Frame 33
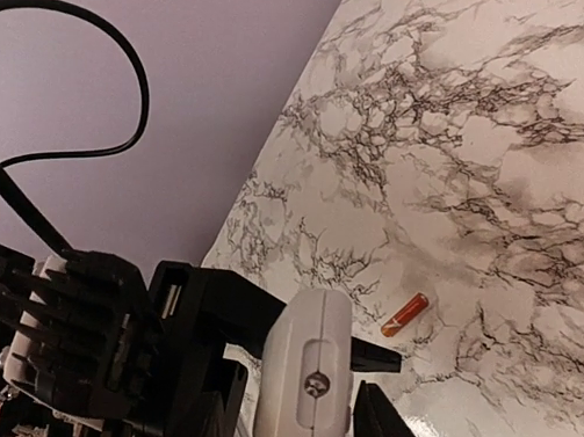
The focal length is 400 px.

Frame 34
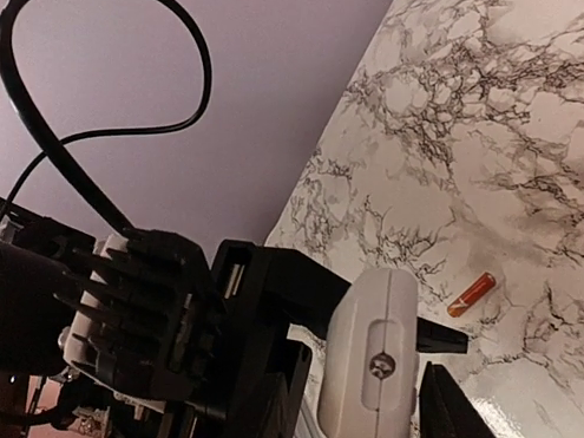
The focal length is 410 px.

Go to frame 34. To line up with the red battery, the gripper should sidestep right.
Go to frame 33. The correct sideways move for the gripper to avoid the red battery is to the left.
